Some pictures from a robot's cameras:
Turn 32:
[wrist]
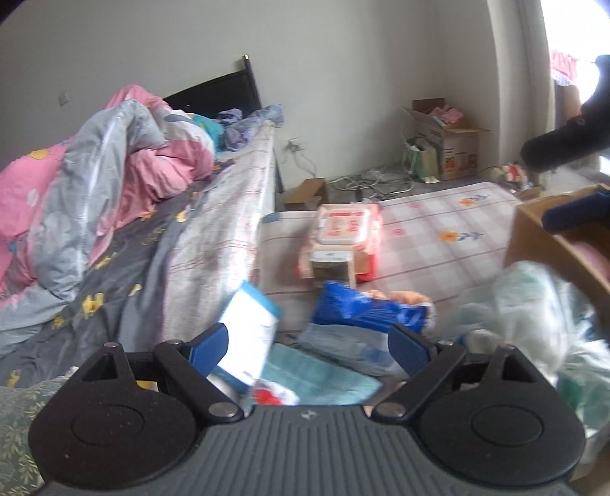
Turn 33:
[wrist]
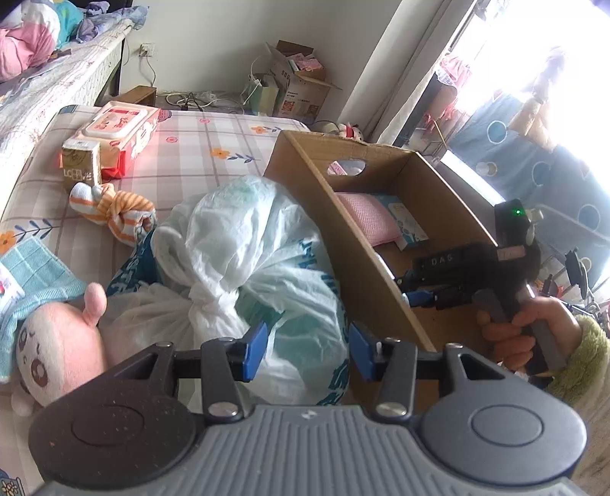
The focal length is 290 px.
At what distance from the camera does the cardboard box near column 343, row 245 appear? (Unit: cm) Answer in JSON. {"value_cm": 27.0}
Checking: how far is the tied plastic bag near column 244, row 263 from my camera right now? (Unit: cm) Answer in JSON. {"value_cm": 20.5}
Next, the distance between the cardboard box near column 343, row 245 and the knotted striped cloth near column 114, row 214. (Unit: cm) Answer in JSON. {"value_cm": 25.5}
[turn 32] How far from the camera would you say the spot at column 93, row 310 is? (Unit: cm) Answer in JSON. {"value_cm": 46.9}
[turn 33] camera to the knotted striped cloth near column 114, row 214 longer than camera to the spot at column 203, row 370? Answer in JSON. {"value": true}
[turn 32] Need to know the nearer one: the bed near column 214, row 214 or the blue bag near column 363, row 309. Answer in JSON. {"value": "blue bag"}
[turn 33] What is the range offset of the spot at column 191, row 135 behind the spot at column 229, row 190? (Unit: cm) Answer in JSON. {"value_cm": 20.6}
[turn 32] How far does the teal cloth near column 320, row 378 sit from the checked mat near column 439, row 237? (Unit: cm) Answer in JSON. {"value_cm": 33.8}
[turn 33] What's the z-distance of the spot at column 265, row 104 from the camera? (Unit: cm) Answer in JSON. {"value_cm": 158.0}
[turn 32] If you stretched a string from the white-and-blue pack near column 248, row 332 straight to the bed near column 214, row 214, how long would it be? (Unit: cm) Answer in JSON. {"value_cm": 43.0}
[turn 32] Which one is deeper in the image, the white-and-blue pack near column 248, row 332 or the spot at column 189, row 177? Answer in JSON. {"value": "spot at column 189, row 177"}
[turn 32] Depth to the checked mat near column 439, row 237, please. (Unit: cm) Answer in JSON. {"value_cm": 47.7}
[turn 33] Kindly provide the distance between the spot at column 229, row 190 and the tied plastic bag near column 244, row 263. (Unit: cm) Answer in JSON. {"value_cm": 9.4}
